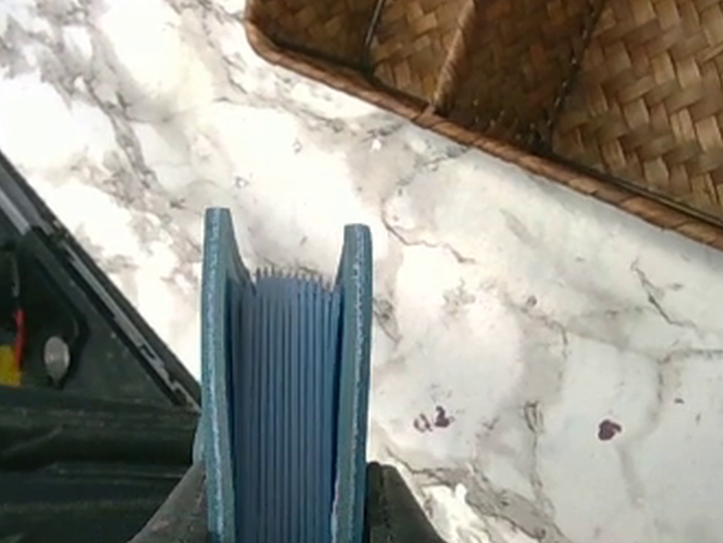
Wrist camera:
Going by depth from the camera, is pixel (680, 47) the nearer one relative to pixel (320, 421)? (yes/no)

no

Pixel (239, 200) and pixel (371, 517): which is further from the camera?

pixel (239, 200)

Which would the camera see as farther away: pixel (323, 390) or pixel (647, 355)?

pixel (647, 355)

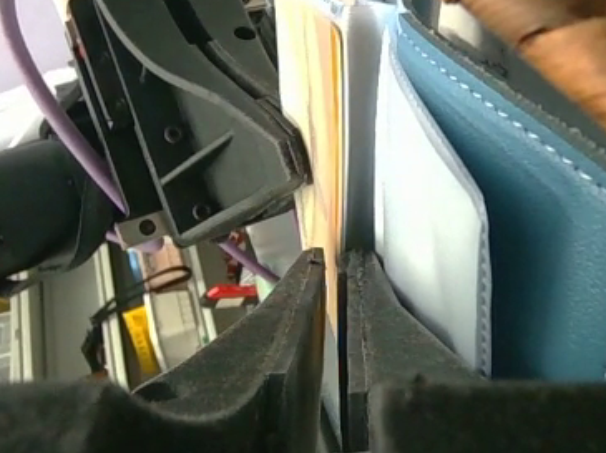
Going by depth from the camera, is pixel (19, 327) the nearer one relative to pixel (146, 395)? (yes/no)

no

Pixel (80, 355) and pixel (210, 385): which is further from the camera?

pixel (80, 355)

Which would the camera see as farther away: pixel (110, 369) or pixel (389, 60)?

pixel (110, 369)

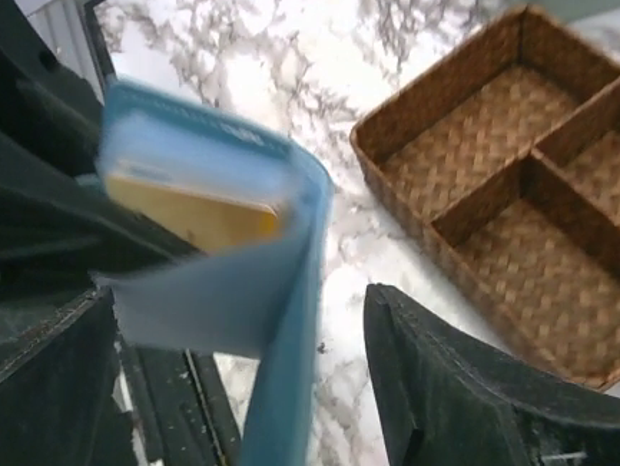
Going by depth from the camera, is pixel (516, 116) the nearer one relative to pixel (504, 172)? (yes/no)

no

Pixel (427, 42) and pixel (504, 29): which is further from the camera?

pixel (427, 42)

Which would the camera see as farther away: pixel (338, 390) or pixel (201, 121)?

pixel (338, 390)

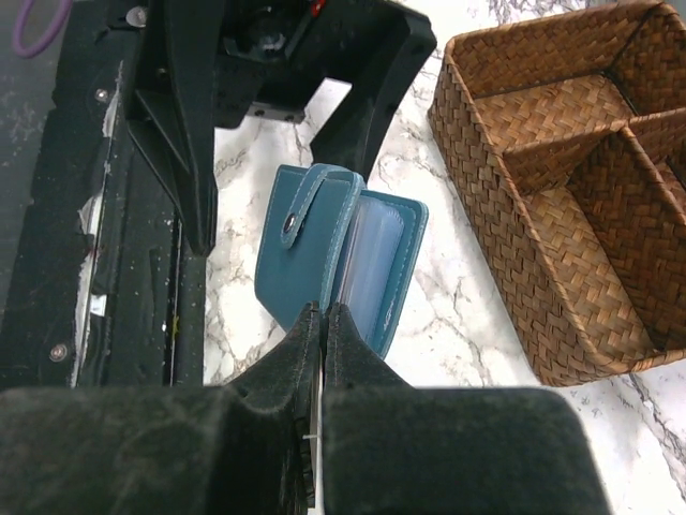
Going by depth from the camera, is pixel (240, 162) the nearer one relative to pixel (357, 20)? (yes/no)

no

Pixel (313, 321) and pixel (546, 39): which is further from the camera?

pixel (546, 39)

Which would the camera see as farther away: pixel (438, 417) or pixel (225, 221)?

pixel (225, 221)

